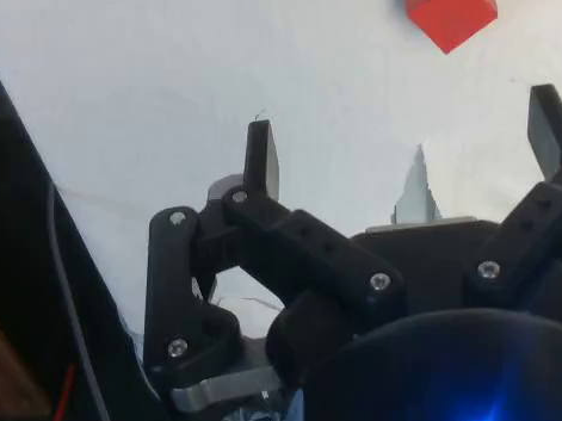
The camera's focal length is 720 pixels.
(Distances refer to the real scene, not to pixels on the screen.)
The distance from the point at <479, 86> to the point at <143, 415> is 81.5 centimeters.
Seen from the camera, the point at <403, 20> lies at a depth of 59.2 centimeters.
Relative to the camera, the point at <6, 387> sits at a depth of 114.3 centimeters.
Of the point at <479, 86> and the point at <143, 415>, the camera is closer to the point at <479, 86>.
Of the point at <282, 50> and the point at <48, 340>, the one nearer the lens is the point at <282, 50>.
By my estimate, the point at <439, 35> is 54.3 centimeters from the camera.
